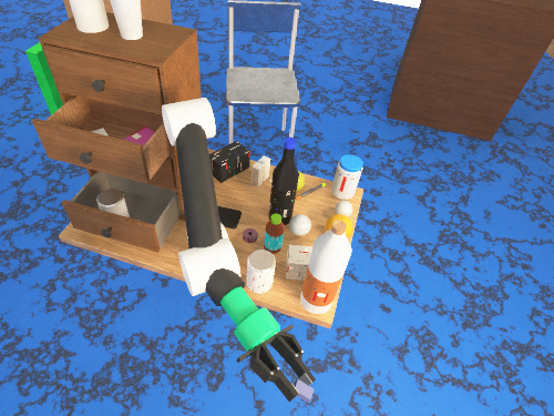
1. closer to camera: the box at (x=260, y=171) or the bottle at (x=284, y=184)?
the bottle
2. what is distance of the ball at (x=299, y=224) to the camera
1.17 m
3. What's the length of the vector from the ball at (x=299, y=224) to the bottle at (x=284, y=184)?
0.14 m
4. Distance of the spot at (x=354, y=192) from the lens?
1.34 m
5. closest to cam between the spot at (x=369, y=277) and the spot at (x=253, y=285)?
the spot at (x=253, y=285)
6. Depth reading at the spot at (x=273, y=8)?
2.31 m
7. quick q: the spot at (x=221, y=320) under 2.3 m from the cam?
yes
